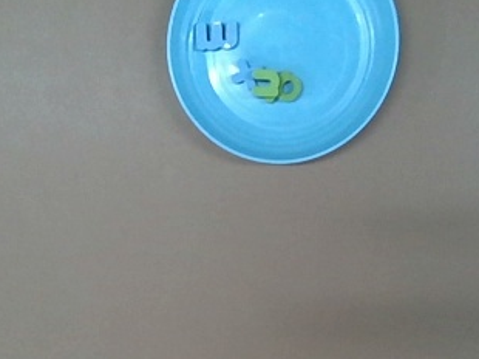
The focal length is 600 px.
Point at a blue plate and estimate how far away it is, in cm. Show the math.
Position in the image: (283, 23)
Edge pixels: (167, 42), (397, 42)
Size in the image = 397 - 167 = 230 px
True size ≈ 19.9 cm
Distance = focal length · true size / size in the image = 600 · 19.9 / 230 = 51.9 cm
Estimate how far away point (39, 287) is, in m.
0.599
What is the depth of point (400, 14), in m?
0.526
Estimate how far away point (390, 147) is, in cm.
55.0
